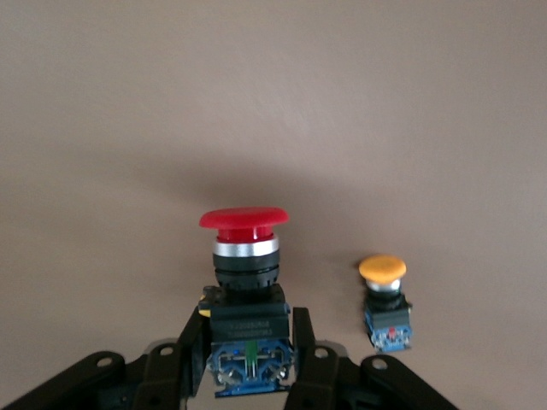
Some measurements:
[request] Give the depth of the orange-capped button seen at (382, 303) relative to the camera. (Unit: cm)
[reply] 29.0 centimetres, roughly.
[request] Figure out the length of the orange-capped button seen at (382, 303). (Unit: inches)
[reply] Somewhere around 3.4 inches.
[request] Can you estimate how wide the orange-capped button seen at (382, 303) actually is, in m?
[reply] 0.038 metres or so.
